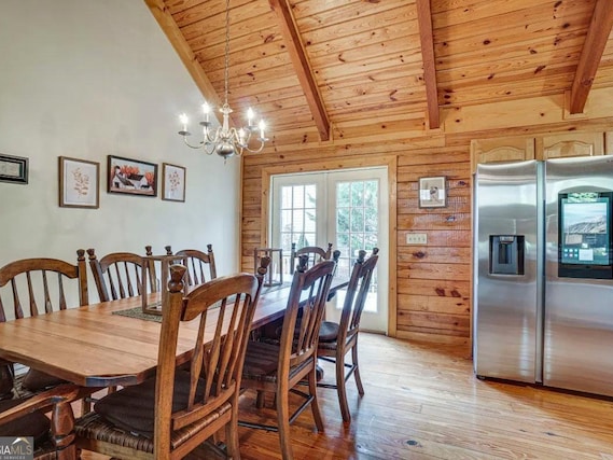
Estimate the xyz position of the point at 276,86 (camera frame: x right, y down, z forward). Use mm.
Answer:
(-340, -1624, 3836)

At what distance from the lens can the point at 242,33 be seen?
347cm

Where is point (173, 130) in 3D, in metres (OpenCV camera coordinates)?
(-1.40, -1.05, 3.61)

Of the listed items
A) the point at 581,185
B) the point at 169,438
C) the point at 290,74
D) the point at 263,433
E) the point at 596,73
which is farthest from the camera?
the point at 290,74

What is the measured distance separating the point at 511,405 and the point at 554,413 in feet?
0.80

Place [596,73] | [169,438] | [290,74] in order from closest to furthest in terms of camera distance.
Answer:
[169,438]
[596,73]
[290,74]

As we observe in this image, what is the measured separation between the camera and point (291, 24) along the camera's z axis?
3120mm

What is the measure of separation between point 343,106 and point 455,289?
2.32 meters

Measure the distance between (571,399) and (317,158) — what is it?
3.23 m

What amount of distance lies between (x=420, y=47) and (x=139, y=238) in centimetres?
316

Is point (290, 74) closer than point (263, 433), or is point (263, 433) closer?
point (263, 433)

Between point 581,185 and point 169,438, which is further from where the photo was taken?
point 581,185

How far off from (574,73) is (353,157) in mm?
2118

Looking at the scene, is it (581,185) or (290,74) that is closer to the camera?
(581,185)

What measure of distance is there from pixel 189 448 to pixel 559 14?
3.70 meters

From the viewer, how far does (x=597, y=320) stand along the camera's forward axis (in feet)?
7.74

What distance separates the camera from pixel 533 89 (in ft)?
10.3

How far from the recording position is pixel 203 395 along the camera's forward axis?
4.37 feet

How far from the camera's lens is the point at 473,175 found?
3.25 m

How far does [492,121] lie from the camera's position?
3.29 meters

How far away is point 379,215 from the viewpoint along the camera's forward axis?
3.83 m

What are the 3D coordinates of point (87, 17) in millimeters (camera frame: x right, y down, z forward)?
(-1819, -1767, 2833)

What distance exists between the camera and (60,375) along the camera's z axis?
1037mm
